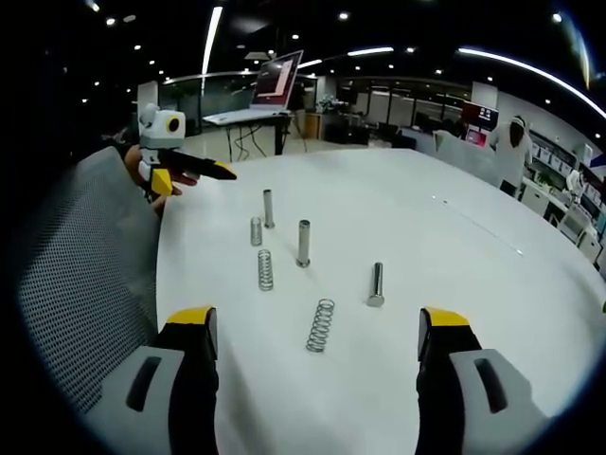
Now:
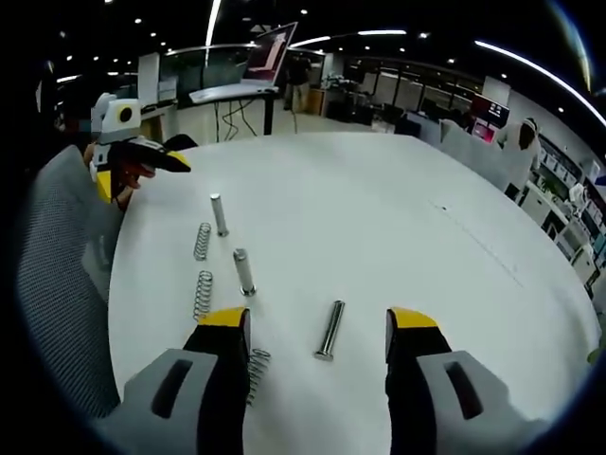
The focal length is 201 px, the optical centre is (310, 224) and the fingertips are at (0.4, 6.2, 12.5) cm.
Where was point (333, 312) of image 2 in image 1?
[375, 270]
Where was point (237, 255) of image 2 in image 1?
[302, 224]
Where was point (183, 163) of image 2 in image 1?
[229, 171]
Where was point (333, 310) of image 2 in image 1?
[375, 269]
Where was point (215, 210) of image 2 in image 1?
[265, 203]
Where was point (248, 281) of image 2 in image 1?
[306, 252]
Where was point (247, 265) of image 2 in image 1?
[309, 234]
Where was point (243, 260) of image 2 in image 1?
[307, 229]
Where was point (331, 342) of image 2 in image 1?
[380, 289]
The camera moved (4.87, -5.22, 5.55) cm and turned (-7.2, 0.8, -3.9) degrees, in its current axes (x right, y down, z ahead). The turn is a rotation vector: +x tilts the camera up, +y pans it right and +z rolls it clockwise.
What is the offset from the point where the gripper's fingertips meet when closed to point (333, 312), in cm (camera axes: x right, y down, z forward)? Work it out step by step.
Same point in image 1: (375, 270)
Lens distortion: small
Corrected for the turn = (375, 270) rotated by (7.2, -0.8, 3.9) degrees = (368, 248)
Shift in y = 248 − 312 = -64 px
Pixels from centre = 248 − 224 = 24 px
Depth = (focal length × move down − pixels from centre × move ahead) ÷ shift = (201 × (-5.22) − 24 × 5.55) ÷ (-64) = (-1049.22 − 133.2) ÷ (-64) = -1182.42 ÷ (-64) = 18.5 cm
Right of the camera ≈ 2.2 cm
Down from the camera ≈ 8.7 cm
From the fingertips = (right, down, depth) − fingertips = (2.2, 8.7, 18.5) − (0.4, 6.2, 12.5) = (1.8, 2.5, 6.0) cm
Would the fingertips close on that exact spot? no
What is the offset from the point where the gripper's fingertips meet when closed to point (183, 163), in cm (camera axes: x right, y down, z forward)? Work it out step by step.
Same point in image 1: (229, 171)
Lens distortion: too large to triangulate
Depth ≈ 24.1 cm
Right of the camera ≈ -18.6 cm
Down from the camera ≈ -8.9 cm
From the fingertips = (right, down, depth) − fingertips = (-18.6, -8.9, 24.1) − (0.4, 6.2, 12.5) = (-19.0, -15.1, 11.6) cm
Would the fingertips close on that exact spot? no
